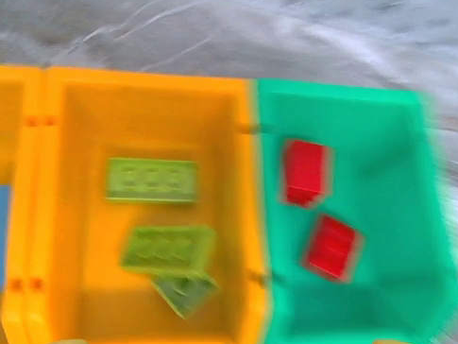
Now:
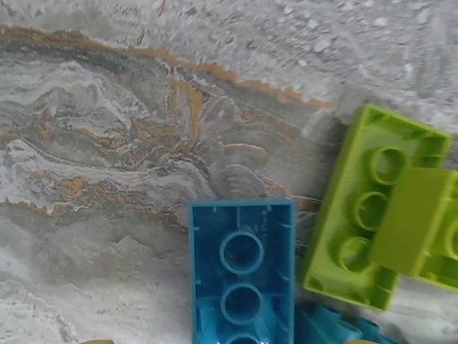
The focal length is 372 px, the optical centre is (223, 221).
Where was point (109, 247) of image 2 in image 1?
out of view
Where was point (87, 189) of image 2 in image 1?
out of view
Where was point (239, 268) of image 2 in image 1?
out of view
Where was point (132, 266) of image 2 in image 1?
out of view
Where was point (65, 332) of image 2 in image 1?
out of view
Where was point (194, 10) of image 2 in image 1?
out of view
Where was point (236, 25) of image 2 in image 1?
out of view
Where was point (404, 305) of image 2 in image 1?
out of view
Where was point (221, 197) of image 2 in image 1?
out of view
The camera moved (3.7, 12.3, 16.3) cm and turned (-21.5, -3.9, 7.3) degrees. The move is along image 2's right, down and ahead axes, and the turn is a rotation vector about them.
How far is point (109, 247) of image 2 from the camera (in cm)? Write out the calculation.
Match in image 1: out of view, so can't triangulate
Estimated depth ≈ 13.0 cm
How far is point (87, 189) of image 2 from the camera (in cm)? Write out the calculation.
Match in image 1: out of view, so can't triangulate
Estimated depth ≈ 12.7 cm
